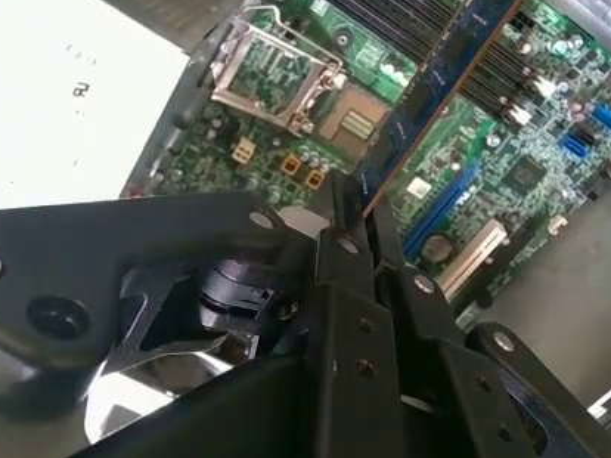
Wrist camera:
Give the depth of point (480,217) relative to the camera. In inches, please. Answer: 15.3 inches
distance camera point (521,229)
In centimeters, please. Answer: 38.9 centimeters
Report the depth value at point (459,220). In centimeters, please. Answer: 39.0 centimeters
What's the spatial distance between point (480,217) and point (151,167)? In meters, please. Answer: 0.220 meters
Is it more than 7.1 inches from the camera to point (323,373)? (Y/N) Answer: N
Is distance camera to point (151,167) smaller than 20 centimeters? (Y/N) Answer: N
